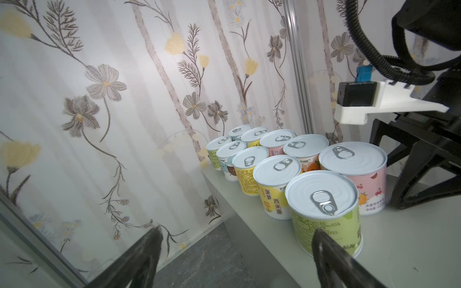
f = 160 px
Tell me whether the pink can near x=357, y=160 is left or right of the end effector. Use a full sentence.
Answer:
From the hand's current position, the pink can near x=357, y=160 is to the right.
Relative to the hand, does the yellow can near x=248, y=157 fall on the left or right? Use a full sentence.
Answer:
Relative to my fingers, the yellow can near x=248, y=157 is on my right.
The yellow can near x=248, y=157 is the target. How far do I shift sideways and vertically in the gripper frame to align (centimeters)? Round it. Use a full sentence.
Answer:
The sideways and vertical offset from the gripper's axis to the yellow can near x=248, y=157 is 3 cm right and 8 cm down.
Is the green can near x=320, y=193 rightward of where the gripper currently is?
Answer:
yes
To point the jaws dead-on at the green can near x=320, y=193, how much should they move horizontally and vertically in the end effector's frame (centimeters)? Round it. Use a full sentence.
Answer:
The alignment correction needed for the green can near x=320, y=193 in the end effector's frame is 10 cm right and 4 cm down.
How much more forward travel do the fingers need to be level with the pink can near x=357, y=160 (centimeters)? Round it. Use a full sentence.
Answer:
Along where the gripper points, the separation between its tips and the pink can near x=357, y=160 is 11 cm.
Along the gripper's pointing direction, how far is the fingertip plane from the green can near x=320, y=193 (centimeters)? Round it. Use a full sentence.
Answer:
The remaining forward travel before the fingers are even with the green can near x=320, y=193 is 8 cm.
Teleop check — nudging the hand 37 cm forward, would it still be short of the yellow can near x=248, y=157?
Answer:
no
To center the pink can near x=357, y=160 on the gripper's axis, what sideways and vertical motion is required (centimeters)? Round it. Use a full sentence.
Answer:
To line the gripper up with the pink can near x=357, y=160 in its own frame, it should move 16 cm right and 3 cm down.
